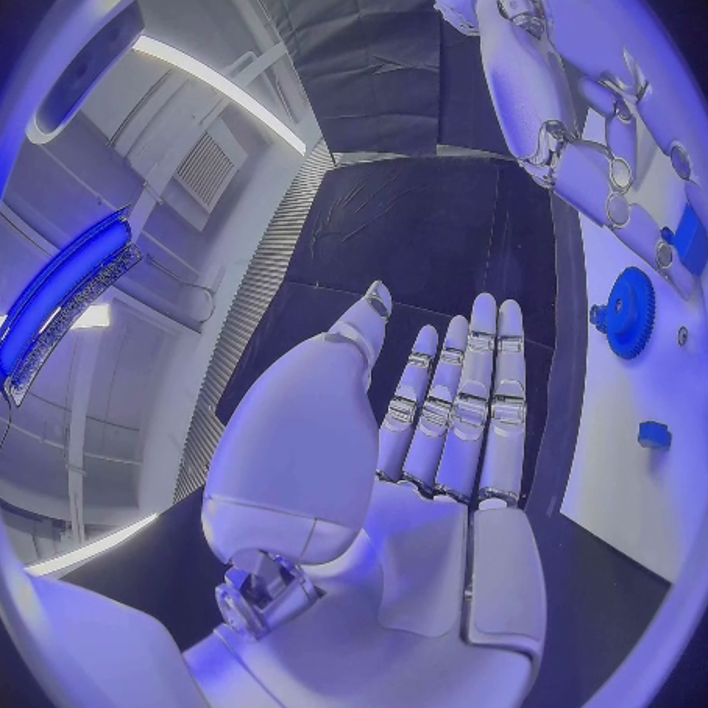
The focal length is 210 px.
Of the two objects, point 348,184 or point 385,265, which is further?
point 348,184

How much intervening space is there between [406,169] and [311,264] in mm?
693

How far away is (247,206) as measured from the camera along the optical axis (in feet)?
5.185

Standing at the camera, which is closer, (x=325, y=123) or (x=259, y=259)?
(x=325, y=123)

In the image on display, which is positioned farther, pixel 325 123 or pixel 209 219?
pixel 209 219

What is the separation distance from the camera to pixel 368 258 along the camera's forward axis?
94.0cm

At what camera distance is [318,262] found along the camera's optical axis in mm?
1083

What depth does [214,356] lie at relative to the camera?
139.1cm

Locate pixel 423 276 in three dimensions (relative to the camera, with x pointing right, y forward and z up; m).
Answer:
(0.276, 0.795, 0.247)

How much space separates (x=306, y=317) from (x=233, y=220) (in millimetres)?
1276

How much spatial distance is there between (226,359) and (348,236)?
101.9 centimetres

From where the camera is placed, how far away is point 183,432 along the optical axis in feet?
4.326

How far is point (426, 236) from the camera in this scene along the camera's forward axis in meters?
0.830

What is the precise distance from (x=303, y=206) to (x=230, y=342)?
3.049 ft

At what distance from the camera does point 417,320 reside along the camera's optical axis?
2.519ft

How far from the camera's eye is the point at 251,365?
1.096m

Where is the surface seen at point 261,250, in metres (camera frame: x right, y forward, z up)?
(-0.715, 1.470, 0.642)
